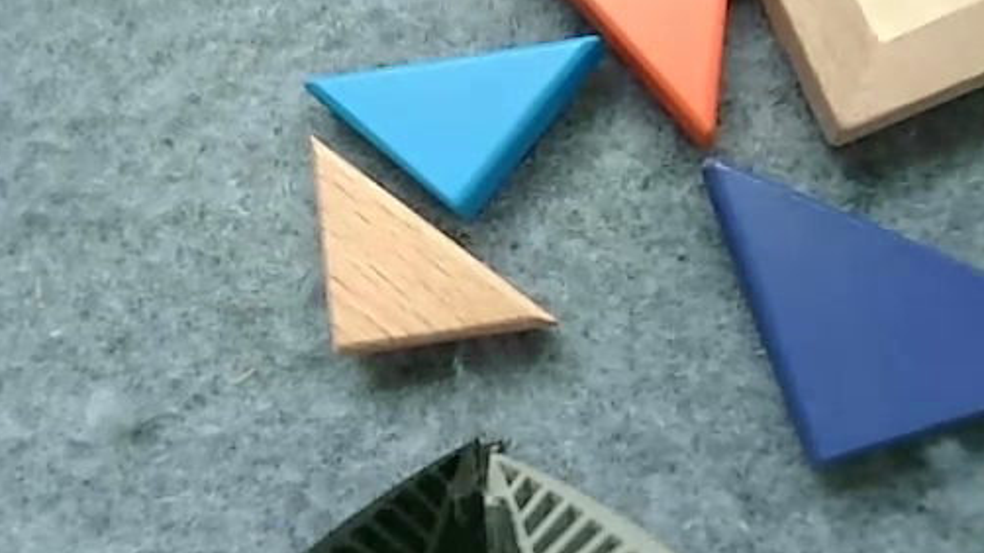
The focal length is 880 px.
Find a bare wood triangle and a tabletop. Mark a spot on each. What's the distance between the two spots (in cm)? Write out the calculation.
Bare wood triangle: pixel (398, 261), depth ≈ 13.4 cm
Tabletop: pixel (85, 361), depth ≈ 15.1 cm
Offset in the image plane ≈ 5.8 cm
Depth offset = 15.1 - 13.4 = 1.7 cm
Distance = √(offset in the image plane² + depth offset²) = √(5.8² + 1.7²) = 6.0 cm
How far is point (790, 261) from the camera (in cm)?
12.5
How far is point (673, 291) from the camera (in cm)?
13.7
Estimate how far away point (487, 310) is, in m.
0.132
